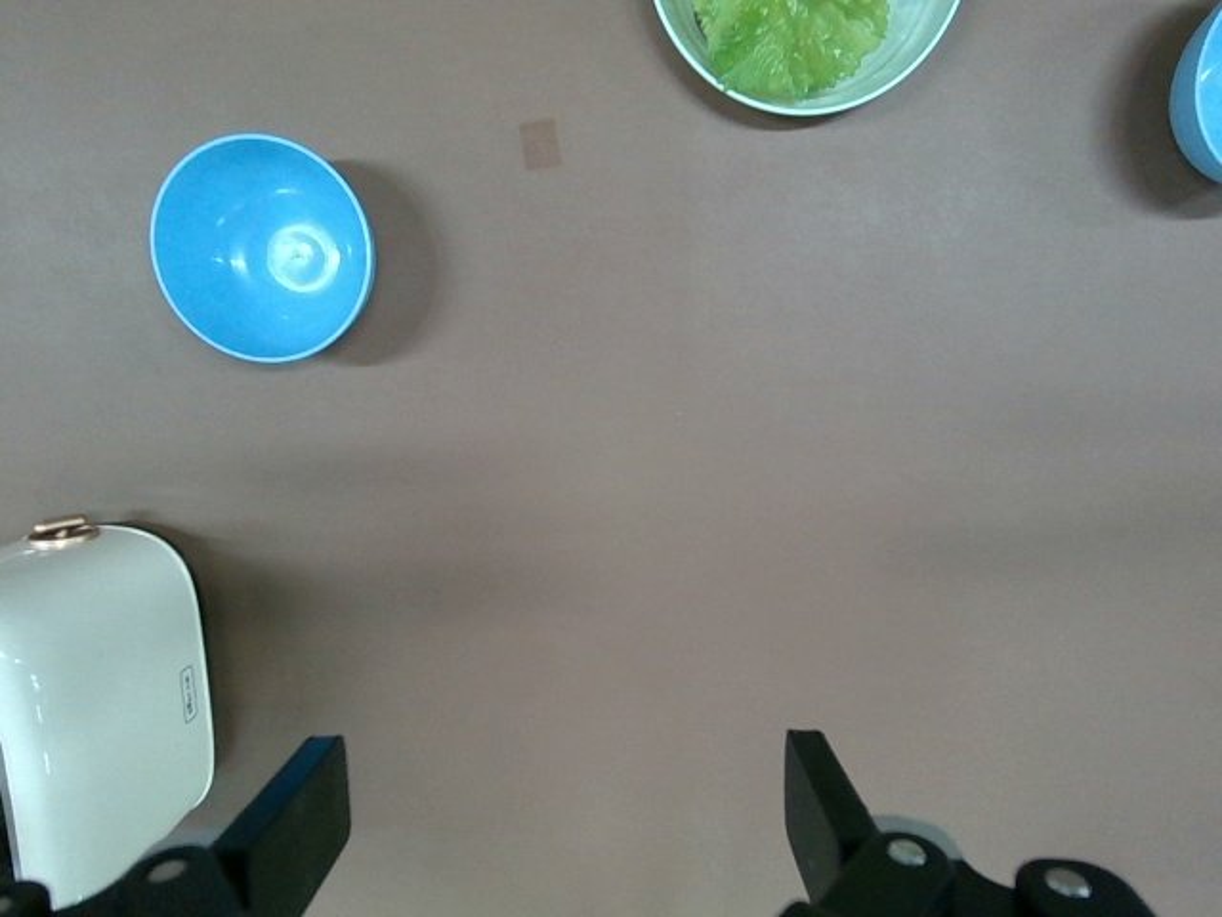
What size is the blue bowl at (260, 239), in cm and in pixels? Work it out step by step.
Actual size ≈ 13.5 cm
Edges: (186, 323), (337, 172)
Size in the image = sqrt((337 - 186)^2 + (323 - 172)^2) = 214 px
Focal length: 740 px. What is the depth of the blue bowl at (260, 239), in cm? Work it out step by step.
Depth = focal length * actual size / size in the image = 740 * 13.5 / 214 = 46.7 cm
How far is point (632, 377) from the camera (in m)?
0.516
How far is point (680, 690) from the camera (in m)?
0.563
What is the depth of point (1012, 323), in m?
0.508
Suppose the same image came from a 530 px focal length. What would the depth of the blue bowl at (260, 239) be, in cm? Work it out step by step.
Depth = focal length * actual size / size in the image = 530 * 13.5 / 214 = 33.4 cm
